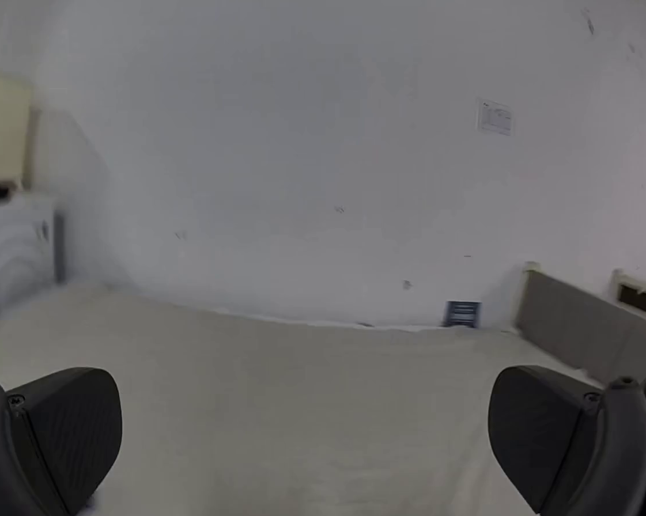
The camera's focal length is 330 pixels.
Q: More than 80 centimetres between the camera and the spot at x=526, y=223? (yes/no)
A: yes
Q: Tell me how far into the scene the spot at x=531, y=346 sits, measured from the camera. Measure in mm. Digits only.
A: 1218
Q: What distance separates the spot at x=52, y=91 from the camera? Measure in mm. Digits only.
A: 1090
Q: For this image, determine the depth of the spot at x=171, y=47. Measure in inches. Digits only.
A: 43.5
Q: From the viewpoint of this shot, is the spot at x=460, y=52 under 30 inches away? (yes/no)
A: no
